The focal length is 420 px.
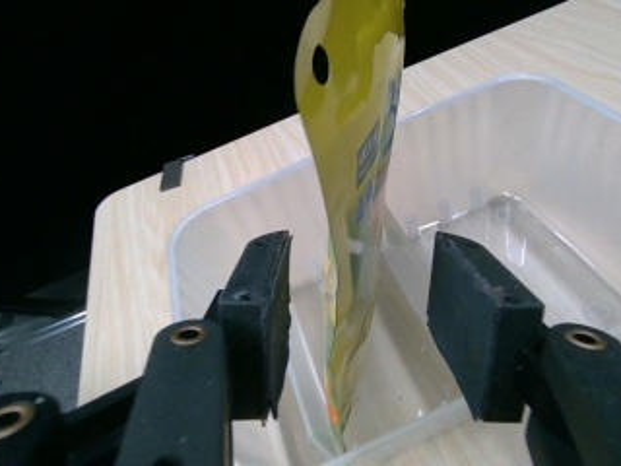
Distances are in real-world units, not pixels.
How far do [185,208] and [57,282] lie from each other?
969 mm

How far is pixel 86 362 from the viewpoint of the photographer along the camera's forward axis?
1.028 feet

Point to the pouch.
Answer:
[356, 144]

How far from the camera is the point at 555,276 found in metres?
0.26

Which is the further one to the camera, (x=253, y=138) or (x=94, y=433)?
(x=253, y=138)

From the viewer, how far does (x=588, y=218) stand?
247mm

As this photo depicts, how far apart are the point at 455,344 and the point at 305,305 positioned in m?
0.21

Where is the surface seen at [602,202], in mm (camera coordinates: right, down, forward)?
(165, -17, 233)

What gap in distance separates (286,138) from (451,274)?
14.30 inches

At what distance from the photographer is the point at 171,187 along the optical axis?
430mm

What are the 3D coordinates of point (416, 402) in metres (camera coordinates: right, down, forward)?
(0.058, 0.094, 0.231)

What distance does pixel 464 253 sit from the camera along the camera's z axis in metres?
0.09

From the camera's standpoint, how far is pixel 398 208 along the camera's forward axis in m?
0.29

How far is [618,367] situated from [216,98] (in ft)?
2.98

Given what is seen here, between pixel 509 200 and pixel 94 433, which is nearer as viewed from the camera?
pixel 94 433

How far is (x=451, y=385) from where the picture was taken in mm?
231

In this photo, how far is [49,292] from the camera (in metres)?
1.20

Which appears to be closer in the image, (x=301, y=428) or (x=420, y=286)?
(x=301, y=428)
